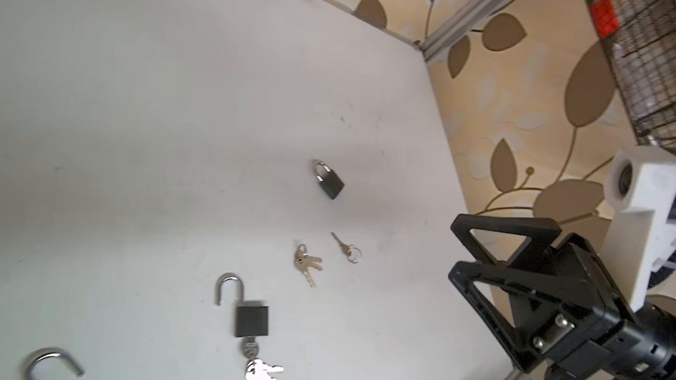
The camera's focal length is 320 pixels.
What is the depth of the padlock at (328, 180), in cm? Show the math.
Real size ≈ 5.4 cm
Edge pixels: (313, 161), (338, 193)
Size in the image = √((338 - 313)² + (193 - 161)²) = 41 px
Distance = focal length × real size / size in the image = 320 × 5.4 / 41 = 42.1 cm
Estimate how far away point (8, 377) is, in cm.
21.4
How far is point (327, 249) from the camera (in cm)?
42.0
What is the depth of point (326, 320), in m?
0.391
